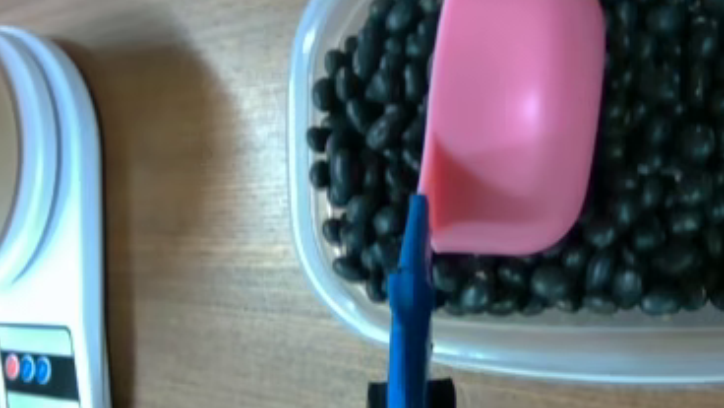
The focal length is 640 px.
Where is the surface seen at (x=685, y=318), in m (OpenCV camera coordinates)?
(0.082, 0.029, 0.153)

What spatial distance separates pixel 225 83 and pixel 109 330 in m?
0.145

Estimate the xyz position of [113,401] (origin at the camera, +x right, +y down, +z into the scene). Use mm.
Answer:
(-129, 103, 339)

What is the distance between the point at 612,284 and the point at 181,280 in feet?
0.714

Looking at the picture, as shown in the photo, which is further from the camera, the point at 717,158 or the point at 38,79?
the point at 38,79

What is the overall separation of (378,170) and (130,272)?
0.682 ft

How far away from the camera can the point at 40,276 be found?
0.335m

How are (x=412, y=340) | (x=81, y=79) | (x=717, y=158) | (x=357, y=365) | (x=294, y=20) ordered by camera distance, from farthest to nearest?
(x=81, y=79)
(x=294, y=20)
(x=357, y=365)
(x=717, y=158)
(x=412, y=340)

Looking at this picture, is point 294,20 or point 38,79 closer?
point 294,20

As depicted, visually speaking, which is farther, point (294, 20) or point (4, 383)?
point (4, 383)

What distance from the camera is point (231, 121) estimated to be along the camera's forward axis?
0.993 ft

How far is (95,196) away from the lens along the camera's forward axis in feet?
1.093

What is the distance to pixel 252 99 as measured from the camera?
11.65 inches

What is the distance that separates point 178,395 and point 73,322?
0.208ft

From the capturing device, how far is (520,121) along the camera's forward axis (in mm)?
130

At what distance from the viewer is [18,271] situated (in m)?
0.334

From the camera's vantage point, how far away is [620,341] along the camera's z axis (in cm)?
14.1

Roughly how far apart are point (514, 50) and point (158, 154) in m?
0.238

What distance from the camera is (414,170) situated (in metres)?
0.169

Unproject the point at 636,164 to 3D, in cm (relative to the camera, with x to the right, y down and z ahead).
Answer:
(7.4, -1.1, 16.6)

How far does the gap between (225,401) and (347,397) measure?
0.223ft

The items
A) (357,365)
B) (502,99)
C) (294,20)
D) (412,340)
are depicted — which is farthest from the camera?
(294,20)

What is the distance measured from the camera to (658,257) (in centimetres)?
15.8
